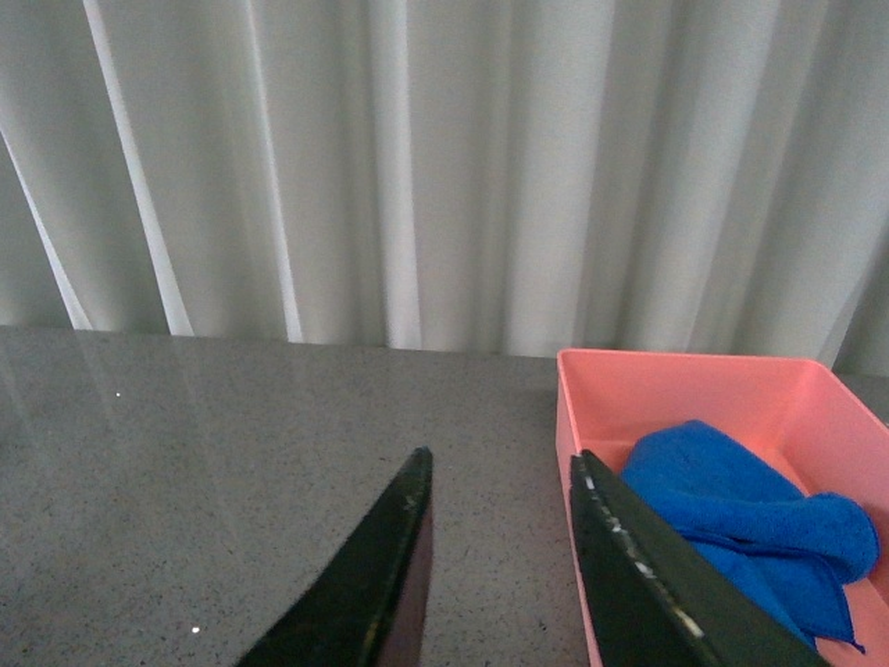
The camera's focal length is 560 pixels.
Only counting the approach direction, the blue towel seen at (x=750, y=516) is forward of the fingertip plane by 19.4cm.
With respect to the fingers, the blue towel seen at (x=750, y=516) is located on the right.
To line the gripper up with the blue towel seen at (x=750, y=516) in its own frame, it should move 20.4cm to the right and 22.7cm down.
